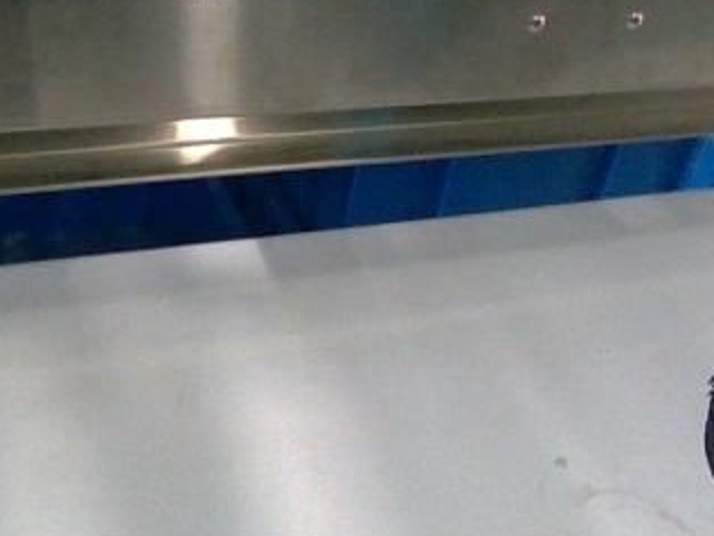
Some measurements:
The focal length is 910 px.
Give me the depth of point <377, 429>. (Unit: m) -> 0.436 metres.
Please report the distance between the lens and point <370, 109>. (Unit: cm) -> Its depth is about 44.1 centimetres.
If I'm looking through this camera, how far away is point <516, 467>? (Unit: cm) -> 43.5 centimetres from the camera.
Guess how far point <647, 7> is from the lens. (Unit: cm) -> Around 45.3 centimetres.
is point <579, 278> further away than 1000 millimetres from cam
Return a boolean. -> false
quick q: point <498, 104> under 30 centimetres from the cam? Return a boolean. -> false
